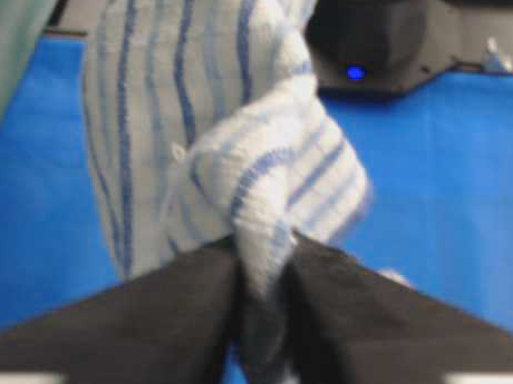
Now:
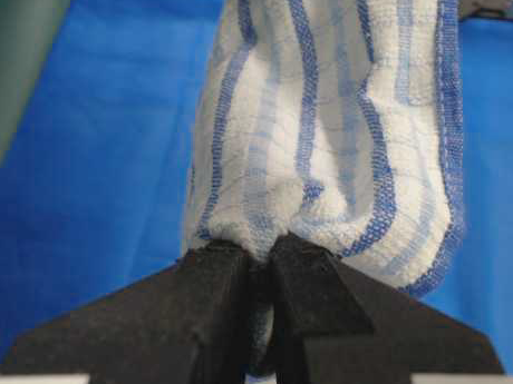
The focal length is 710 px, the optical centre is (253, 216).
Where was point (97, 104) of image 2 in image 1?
[53, 164]
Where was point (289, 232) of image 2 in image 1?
moved
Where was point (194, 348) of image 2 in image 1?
on the gripper
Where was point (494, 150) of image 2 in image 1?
[480, 206]
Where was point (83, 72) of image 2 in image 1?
[39, 132]
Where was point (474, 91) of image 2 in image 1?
[456, 146]
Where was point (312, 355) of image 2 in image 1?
on the gripper
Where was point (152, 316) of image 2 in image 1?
on the gripper
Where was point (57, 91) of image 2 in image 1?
[10, 152]
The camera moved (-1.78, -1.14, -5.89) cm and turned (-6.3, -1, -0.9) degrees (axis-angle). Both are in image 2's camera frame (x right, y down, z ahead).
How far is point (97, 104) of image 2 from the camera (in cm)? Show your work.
Match in image 1: (53, 164)
Lens distortion: small
Corrected for the turn = (53, 164) rotated by (6.3, 1, 0.9) degrees = (65, 82)
Disparity in x = 65 - 97 = -32 px
Pixels from centre = 65 - 253 = -188 px
Depth = (focal length * move right - pixels from centre * move ahead) / disparity = (710 * (-1.78) - (-188) * (-5.89)) / (-32) = (-1263.8 - 1107.32) / (-32) = -2371.12 / (-32) = 74.1 cm
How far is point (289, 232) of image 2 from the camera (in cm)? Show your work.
Match in image 1: it moved, so can't triangulate
Depth: about 13.9 cm
